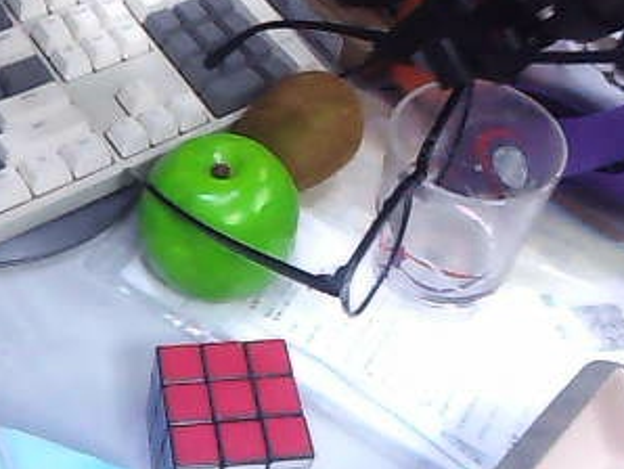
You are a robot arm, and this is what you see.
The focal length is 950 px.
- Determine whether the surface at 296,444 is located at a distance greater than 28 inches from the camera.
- No.
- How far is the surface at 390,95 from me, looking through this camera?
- 60.5 centimeters.
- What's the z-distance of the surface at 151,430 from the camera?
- 41.9 centimeters.
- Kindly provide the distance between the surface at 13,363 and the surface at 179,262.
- 9.2 centimeters.
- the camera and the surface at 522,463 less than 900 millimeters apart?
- Yes.
